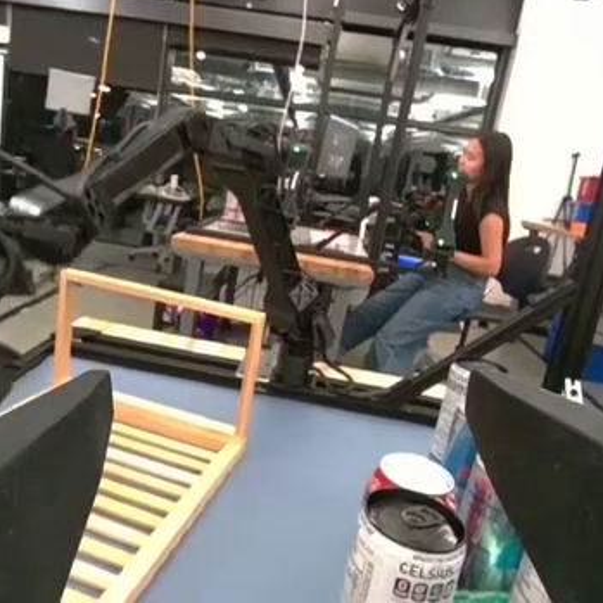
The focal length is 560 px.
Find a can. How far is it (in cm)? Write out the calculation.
Position in the image: (408, 550)
Edge pixels: (355, 545), (463, 545)
Span in the image = 463 - 355 = 108 px
Physical span ≈ 5.4 cm
Distance from the camera = focal length * physical span / span in the image = 560 * 5.4 / 108 = 28.0 cm
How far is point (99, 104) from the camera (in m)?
3.24
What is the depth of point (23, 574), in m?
0.07
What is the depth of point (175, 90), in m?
3.29
